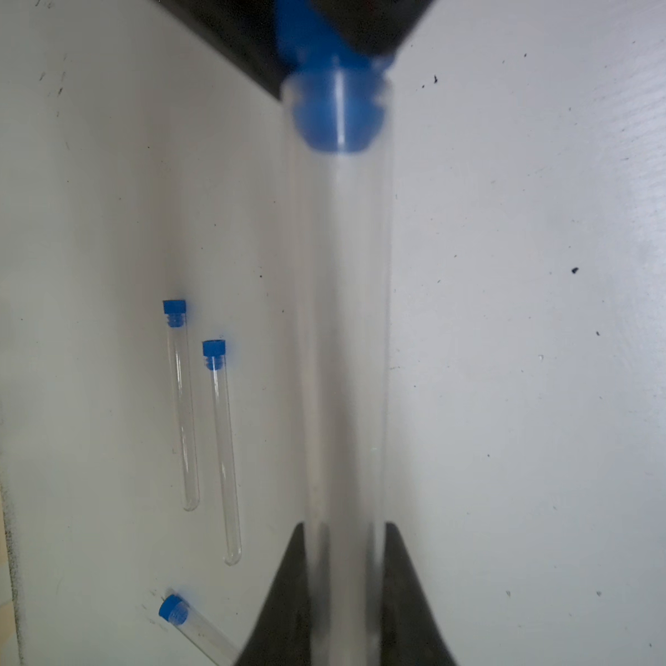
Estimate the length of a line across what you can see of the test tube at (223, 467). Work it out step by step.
Physical size ≈ 16.5 cm
Endpoints: (213, 340), (231, 565)
Apparent size = √((231 - 213)² + (565 - 340)²) = 226 px
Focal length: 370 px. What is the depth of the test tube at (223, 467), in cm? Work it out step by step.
Depth = focal length × physical size / apparent size = 370 × 16.5 / 226 = 27.0 cm
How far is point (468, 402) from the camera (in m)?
0.212
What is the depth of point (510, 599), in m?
0.206
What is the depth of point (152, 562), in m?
0.332
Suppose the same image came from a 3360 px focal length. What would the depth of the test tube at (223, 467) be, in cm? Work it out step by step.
Depth = focal length × physical size / apparent size = 3360 × 16.5 / 226 = 245.3 cm
